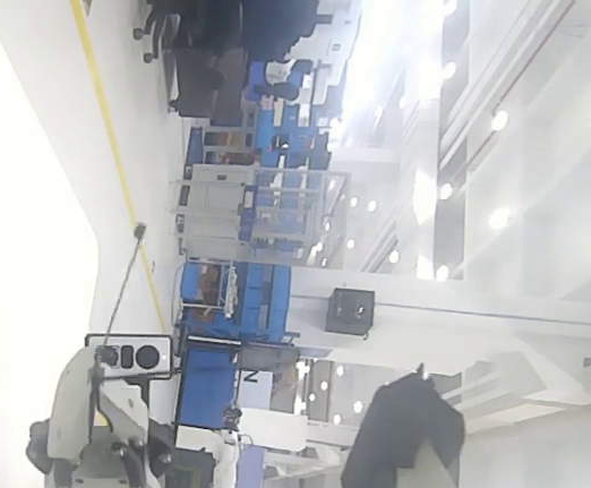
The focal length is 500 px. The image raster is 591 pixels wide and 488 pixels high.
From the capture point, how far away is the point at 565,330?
820.0cm

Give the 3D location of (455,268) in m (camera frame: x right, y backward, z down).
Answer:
(2.199, -8.898, 0.535)

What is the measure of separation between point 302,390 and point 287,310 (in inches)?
62.14

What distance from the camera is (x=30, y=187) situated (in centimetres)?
46.9

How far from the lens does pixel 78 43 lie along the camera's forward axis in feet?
7.75

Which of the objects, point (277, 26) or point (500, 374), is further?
point (500, 374)

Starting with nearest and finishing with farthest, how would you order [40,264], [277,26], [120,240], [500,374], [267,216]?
[40,264]
[120,240]
[277,26]
[267,216]
[500,374]

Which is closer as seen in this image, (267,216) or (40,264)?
(40,264)

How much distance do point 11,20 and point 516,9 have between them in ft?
28.37

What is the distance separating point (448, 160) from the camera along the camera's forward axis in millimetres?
9229

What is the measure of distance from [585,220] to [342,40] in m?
5.15

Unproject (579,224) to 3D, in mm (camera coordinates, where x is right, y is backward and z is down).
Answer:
(3483, -8539, -34)

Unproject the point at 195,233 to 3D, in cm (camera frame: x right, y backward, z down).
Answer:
(-122.3, -619.7, -10.8)

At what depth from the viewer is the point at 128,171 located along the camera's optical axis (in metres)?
3.48

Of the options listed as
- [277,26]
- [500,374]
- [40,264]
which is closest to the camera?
[40,264]

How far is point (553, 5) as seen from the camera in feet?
30.16

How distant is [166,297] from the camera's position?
18.372 feet

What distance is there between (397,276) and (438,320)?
84.6cm

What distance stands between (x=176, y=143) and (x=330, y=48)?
158.2 cm

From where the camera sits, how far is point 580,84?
355.99 inches

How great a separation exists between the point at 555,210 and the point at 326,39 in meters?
5.20

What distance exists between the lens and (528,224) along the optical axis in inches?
345.57
